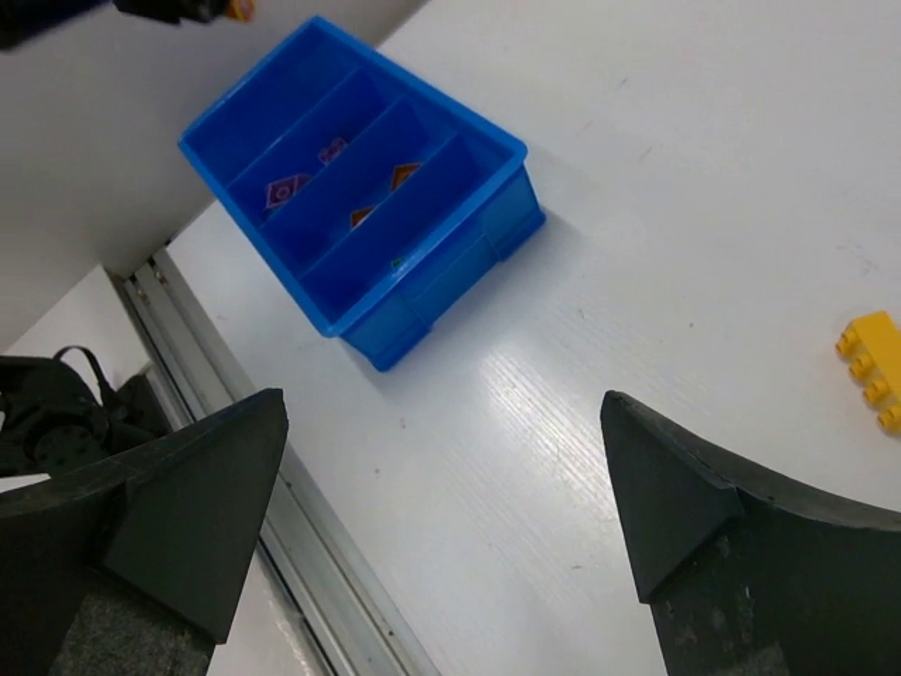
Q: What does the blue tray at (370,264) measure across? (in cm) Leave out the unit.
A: 19.4
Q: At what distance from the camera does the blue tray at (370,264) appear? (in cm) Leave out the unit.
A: 48.1
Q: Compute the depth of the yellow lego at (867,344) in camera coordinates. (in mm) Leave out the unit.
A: 310
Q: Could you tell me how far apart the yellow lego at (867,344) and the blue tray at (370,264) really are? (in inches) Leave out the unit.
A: 14.2
